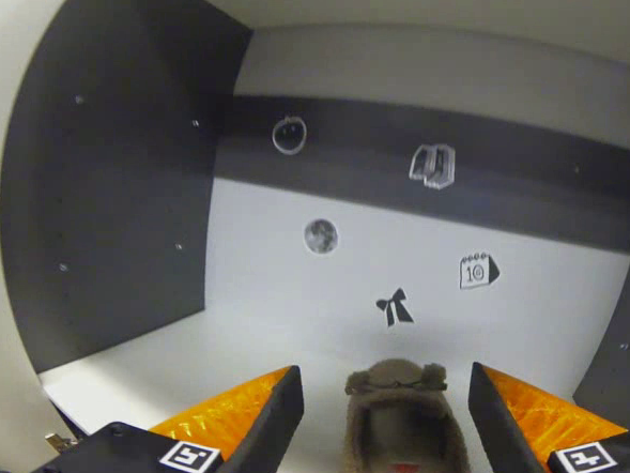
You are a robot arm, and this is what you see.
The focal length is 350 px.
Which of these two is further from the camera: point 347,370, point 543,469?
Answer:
point 347,370
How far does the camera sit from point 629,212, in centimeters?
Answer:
22.9
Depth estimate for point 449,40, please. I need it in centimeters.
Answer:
28.3
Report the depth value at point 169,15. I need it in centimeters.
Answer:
25.1
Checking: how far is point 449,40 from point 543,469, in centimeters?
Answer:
39.0
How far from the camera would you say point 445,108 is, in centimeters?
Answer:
29.8
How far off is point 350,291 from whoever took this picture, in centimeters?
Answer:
36.7
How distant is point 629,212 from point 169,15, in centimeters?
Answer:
51.5
